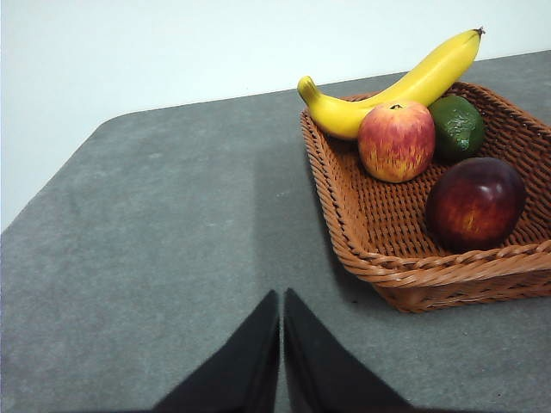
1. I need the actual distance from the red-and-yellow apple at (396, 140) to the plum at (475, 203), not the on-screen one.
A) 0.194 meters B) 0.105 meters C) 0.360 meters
B)
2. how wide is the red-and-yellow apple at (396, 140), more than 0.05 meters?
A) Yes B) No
A)
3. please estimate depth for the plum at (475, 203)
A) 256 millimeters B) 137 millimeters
A)
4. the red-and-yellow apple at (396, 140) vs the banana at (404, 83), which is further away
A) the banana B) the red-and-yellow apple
A)
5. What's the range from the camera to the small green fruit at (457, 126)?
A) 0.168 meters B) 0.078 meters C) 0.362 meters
C)
